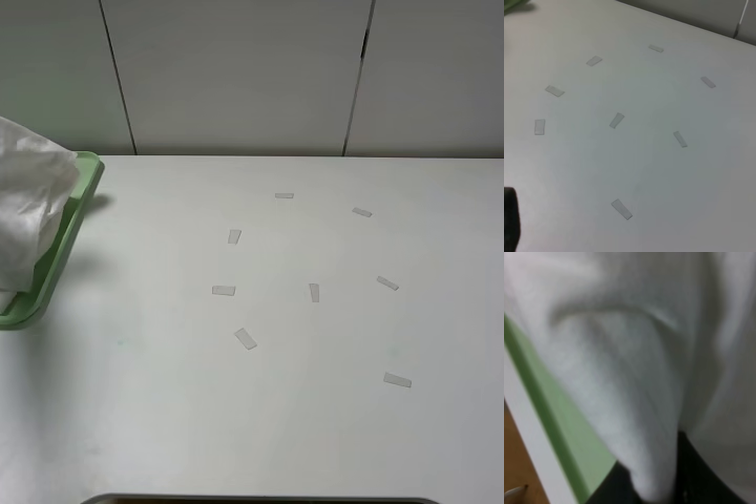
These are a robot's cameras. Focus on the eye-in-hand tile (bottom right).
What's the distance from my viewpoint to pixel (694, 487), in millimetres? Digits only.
68

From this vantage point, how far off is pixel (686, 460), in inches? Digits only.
3.1

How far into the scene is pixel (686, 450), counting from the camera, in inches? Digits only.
3.4

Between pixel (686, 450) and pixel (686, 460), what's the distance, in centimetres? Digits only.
0.6

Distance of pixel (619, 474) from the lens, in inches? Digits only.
2.9

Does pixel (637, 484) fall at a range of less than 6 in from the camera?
yes

